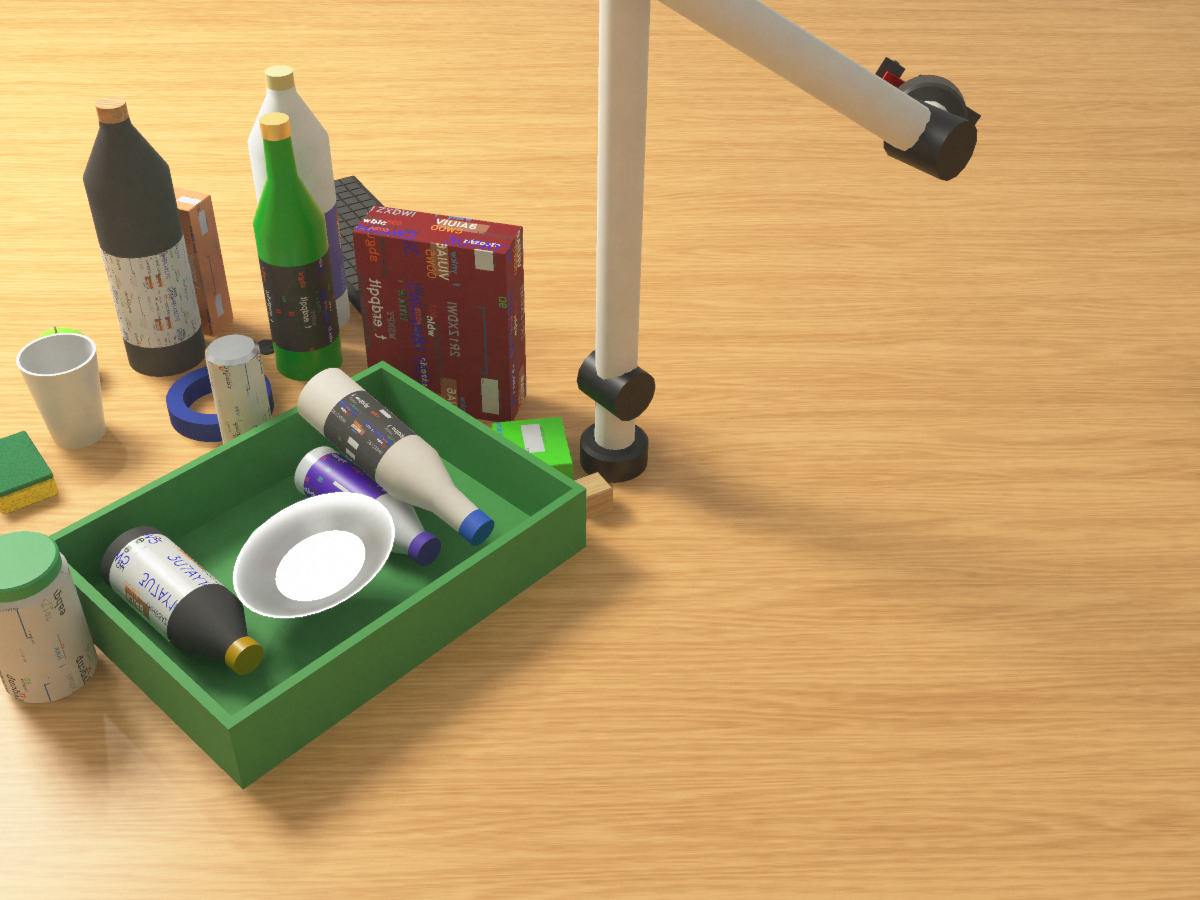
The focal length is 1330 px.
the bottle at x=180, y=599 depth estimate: 1.14 metres
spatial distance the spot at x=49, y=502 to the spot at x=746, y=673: 0.72 metres
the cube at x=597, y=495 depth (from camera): 1.32 metres
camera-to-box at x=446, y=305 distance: 1.37 metres
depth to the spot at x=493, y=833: 1.04 metres
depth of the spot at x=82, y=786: 1.07 metres
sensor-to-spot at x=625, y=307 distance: 1.25 metres
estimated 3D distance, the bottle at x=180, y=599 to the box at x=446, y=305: 0.41 metres
